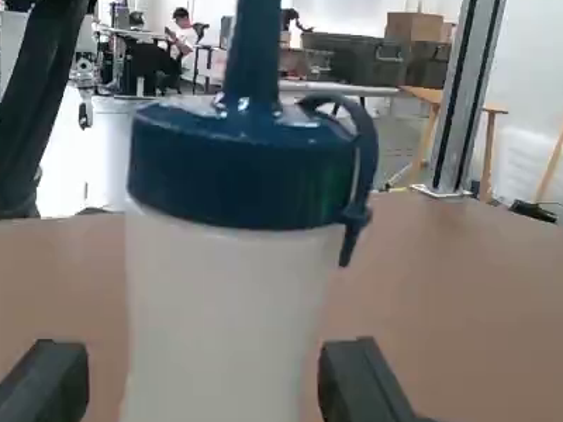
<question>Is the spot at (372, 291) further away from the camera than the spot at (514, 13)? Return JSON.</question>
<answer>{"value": false}</answer>
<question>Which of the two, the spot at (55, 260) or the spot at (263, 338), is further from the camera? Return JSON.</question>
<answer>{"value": "spot at (55, 260)"}</answer>
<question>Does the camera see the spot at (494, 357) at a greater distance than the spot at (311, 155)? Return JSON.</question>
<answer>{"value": true}</answer>
